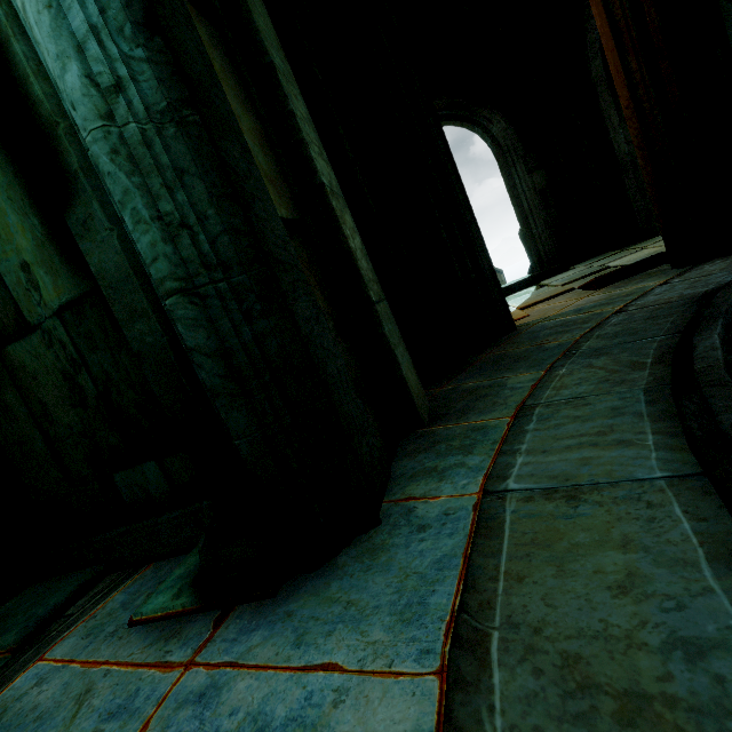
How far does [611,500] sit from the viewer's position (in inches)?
46.6

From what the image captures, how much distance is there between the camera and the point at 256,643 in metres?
1.23

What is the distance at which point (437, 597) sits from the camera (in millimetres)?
1100

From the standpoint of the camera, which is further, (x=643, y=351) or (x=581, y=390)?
(x=643, y=351)

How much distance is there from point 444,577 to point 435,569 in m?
0.05

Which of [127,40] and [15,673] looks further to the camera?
[15,673]

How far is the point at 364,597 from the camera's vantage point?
1.22m

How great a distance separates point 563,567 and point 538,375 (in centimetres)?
174

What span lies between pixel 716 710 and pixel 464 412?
186 centimetres

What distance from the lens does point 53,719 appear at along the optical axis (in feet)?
4.20

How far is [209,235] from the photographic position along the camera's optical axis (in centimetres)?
140

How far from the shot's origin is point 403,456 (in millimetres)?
2188

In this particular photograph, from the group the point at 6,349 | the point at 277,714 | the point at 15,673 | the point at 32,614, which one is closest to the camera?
the point at 277,714

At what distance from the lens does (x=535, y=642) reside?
860 mm

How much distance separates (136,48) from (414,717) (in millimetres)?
2208

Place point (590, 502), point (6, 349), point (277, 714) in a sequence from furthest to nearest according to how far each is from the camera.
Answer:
1. point (6, 349)
2. point (590, 502)
3. point (277, 714)

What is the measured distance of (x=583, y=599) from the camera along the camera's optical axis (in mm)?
909

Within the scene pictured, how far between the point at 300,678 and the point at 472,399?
1.98 m

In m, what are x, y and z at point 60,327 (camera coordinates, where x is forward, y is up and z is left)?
(2.31, 0.24, 1.93)

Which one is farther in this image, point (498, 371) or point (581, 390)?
point (498, 371)

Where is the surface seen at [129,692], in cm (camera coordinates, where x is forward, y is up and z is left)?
(125, -112, 81)

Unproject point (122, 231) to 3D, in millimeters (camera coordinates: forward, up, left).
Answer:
(1451, 533, 964)

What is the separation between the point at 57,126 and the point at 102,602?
7.53 ft
